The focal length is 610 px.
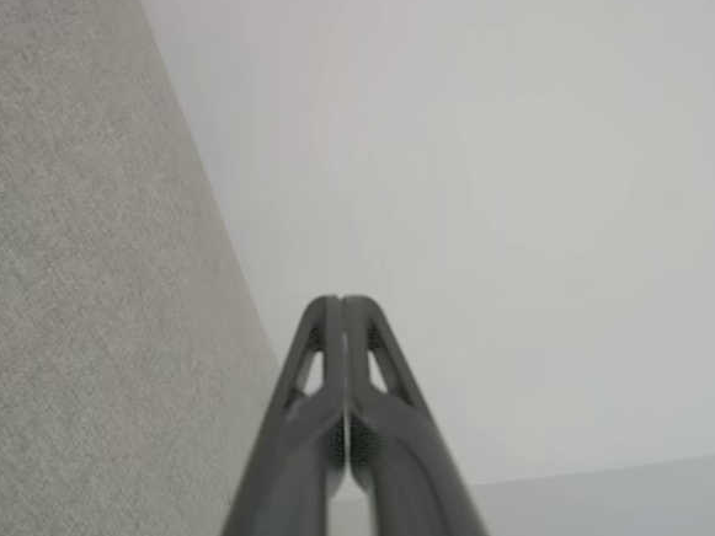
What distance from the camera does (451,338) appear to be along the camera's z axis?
29.31 inches

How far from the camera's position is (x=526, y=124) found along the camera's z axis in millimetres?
576

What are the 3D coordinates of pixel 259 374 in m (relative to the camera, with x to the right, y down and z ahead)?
(-0.072, 0.077, 0.454)

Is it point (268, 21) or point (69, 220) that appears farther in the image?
point (268, 21)

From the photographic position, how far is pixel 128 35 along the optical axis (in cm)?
34.2

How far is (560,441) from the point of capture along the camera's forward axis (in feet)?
2.69

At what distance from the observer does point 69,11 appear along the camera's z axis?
0.926 ft

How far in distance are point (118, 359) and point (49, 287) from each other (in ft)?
0.16

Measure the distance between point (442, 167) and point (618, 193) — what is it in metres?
0.17

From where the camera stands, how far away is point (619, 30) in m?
0.51

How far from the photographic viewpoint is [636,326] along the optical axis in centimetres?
69.3

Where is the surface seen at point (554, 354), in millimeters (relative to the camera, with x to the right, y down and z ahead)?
(232, 101, 735)

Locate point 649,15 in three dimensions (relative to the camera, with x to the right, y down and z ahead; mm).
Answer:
(246, -214, 502)

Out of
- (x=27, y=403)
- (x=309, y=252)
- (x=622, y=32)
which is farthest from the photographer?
(x=309, y=252)

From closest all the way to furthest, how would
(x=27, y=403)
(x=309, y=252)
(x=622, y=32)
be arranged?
(x=27, y=403)
(x=622, y=32)
(x=309, y=252)

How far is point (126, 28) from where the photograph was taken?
0.34 metres

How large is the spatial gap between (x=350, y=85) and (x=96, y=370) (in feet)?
1.32

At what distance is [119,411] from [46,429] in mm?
46

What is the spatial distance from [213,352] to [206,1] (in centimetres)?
34.9

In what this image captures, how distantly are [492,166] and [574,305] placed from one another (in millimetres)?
196

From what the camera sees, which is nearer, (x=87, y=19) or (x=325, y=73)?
(x=87, y=19)

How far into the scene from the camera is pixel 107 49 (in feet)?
1.03

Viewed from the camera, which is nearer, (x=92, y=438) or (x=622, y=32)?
(x=92, y=438)
